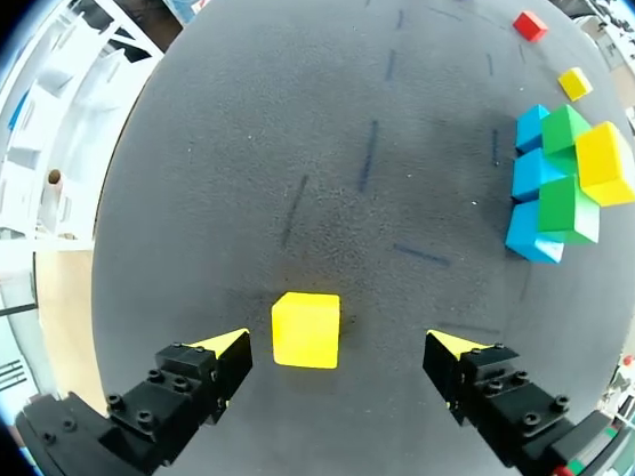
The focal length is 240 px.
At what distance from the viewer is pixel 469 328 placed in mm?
123

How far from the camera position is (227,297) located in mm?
138

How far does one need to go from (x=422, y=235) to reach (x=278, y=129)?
10.8 centimetres

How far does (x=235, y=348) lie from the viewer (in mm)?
91

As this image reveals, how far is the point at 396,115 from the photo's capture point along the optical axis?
13.1 cm

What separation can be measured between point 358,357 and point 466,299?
0.249 ft

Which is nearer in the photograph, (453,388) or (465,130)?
(453,388)

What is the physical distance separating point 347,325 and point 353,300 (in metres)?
0.01

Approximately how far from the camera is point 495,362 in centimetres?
5.5

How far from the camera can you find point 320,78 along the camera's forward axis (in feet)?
0.45

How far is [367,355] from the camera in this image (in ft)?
0.42

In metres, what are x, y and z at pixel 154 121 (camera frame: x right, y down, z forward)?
(-0.138, -0.097, 0.149)

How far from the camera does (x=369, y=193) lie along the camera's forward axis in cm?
13.2

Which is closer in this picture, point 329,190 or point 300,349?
point 300,349

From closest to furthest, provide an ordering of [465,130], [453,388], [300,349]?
1. [453,388]
2. [300,349]
3. [465,130]

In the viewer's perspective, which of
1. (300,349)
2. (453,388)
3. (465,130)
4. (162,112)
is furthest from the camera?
(162,112)

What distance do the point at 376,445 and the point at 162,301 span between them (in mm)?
189

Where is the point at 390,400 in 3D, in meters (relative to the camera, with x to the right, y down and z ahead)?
(0.046, 0.106, 0.126)

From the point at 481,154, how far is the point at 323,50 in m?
0.13

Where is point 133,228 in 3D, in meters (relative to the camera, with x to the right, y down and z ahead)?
(-0.145, -0.008, 0.147)

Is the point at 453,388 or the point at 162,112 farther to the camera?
the point at 162,112

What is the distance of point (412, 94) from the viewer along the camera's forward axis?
5.14 inches
